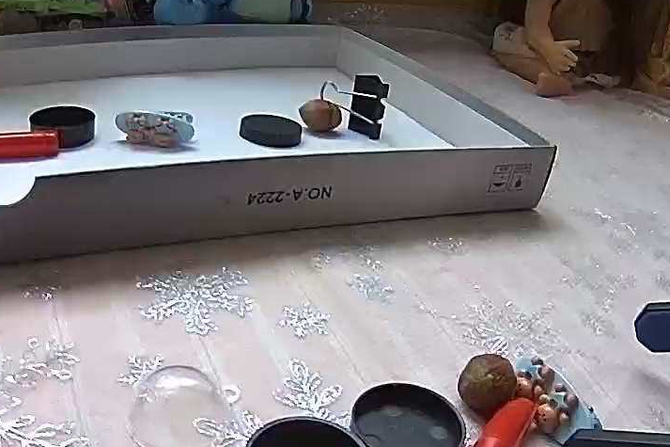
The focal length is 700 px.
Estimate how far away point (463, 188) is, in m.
0.312
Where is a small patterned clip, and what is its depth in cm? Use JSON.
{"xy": [154, 125], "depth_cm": 33.6}
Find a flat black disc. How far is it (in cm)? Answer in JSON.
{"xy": [272, 130], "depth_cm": 36.0}
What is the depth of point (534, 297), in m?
0.273
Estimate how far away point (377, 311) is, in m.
0.249
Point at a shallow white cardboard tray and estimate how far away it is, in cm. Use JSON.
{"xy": [227, 203], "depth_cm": 26.7}
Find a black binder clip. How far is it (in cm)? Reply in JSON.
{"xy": [368, 104], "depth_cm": 38.2}
